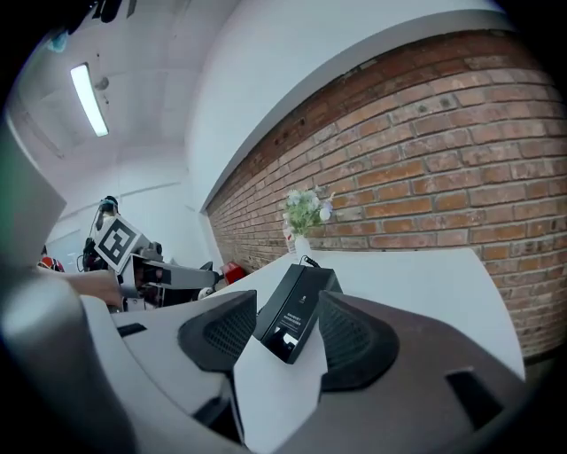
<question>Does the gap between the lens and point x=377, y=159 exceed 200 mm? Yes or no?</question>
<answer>yes</answer>
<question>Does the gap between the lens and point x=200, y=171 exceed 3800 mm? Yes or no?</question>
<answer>no</answer>
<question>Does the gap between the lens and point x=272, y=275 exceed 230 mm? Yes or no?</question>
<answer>yes</answer>
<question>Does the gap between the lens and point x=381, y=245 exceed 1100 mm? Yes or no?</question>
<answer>no</answer>
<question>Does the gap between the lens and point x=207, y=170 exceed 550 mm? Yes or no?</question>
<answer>yes</answer>
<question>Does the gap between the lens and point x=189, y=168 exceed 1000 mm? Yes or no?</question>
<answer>yes</answer>
